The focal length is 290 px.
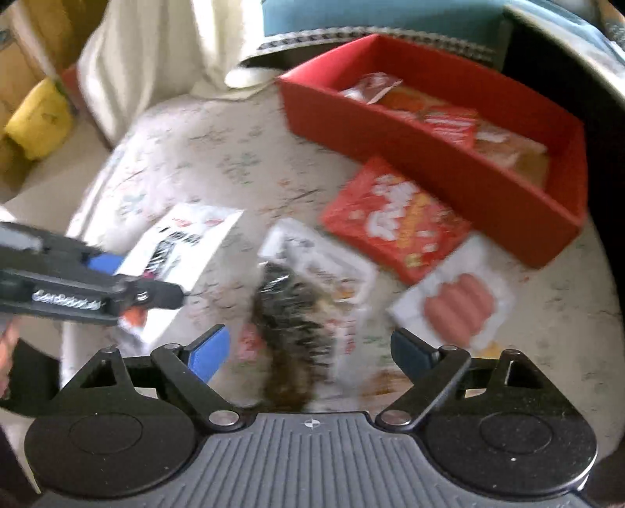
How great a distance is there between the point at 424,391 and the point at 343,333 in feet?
0.393

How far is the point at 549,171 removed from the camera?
223mm

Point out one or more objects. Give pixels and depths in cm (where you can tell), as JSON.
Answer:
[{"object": "dark snack bag", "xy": [296, 308]}, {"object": "sausage pack", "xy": [457, 301], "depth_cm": 17.6}]

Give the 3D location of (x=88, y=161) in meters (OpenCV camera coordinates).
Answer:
(-0.815, -0.380, 0.768)

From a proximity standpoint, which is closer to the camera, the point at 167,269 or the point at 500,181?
the point at 500,181

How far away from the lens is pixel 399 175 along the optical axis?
211mm

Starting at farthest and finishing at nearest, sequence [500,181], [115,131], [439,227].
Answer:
[115,131] → [439,227] → [500,181]

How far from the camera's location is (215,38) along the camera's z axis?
26.0 cm

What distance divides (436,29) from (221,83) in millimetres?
292

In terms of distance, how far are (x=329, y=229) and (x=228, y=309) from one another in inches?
3.60

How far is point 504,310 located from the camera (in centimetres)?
18.3

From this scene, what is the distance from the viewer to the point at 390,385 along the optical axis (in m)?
0.175

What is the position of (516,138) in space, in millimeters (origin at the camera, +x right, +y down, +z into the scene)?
(216, -138, 236)

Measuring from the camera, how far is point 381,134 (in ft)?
0.665

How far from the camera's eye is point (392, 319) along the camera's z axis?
186 mm

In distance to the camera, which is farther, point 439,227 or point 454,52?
point 454,52

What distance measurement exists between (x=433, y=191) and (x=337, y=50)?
18.5 cm

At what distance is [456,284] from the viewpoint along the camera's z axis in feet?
0.596
